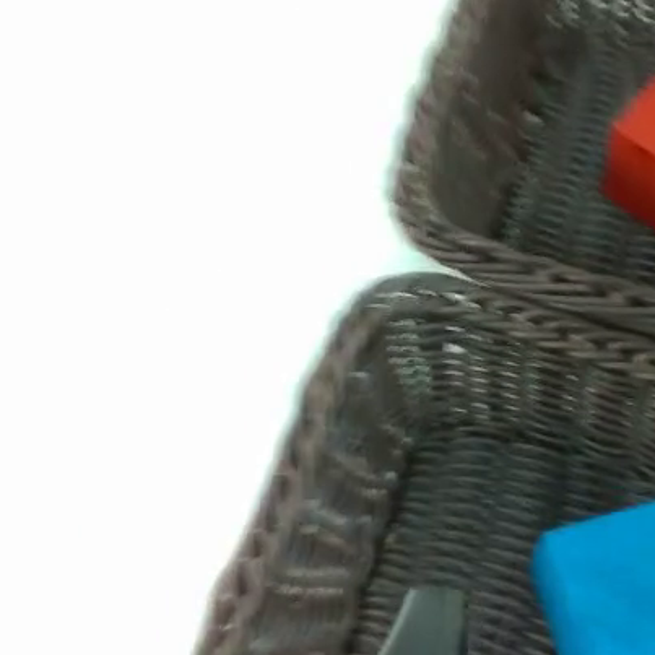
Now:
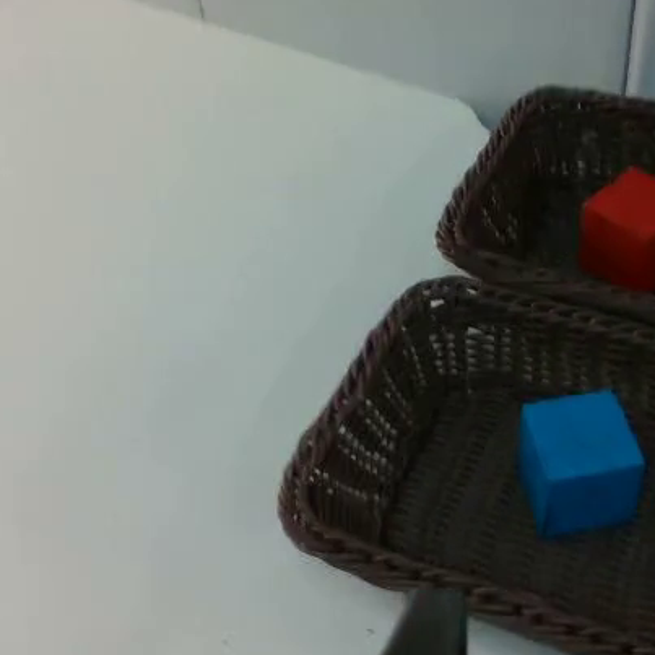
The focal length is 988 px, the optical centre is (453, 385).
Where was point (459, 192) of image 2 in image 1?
[422, 105]
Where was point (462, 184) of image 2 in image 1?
[426, 88]
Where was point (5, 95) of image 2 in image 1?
out of view
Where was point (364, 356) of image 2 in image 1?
[300, 437]
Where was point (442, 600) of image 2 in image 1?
on the gripper
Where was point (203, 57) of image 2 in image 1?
out of view
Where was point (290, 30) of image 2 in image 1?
out of view
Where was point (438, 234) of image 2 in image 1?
[398, 196]
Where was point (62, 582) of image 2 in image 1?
out of view
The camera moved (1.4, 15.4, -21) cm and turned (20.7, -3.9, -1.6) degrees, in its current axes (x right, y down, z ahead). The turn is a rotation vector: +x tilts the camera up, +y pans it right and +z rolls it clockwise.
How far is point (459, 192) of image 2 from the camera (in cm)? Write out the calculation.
Match in image 1: (422, 105)
Lens distortion: small
With the camera's turn undone = (422, 105) rotated by (-20.7, 3.9, 1.6) degrees = (493, 470)
Parallax in y = 470 - 192 = 278 px
Pixels from centre = 470 - 385 = 85 px
Depth = (focal length × move down - pixels from centre × move ahead) / parallax = (988 × 15.4 - 85 × (-21)) / 278 = (15215.2 - (-1785)) / 278 = 17000.2 / 278 = 61.2 cm
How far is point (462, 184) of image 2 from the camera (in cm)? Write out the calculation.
Match in image 1: (426, 88)
Lens distortion: small
With the camera's turn undone = (426, 88) rotated by (-20.7, 3.9, 1.6) degrees = (497, 454)
Parallax in y = 454 - 184 = 270 px
Pixels from centre = 454 - 385 = 69 px
Depth = (focal length × move down - pixels from centre × move ahead) / parallax = (988 × 15.4 - 69 × (-21)) / 270 = (15215.2 - (-1449)) / 270 = 16664.2 / 270 = 61.7 cm
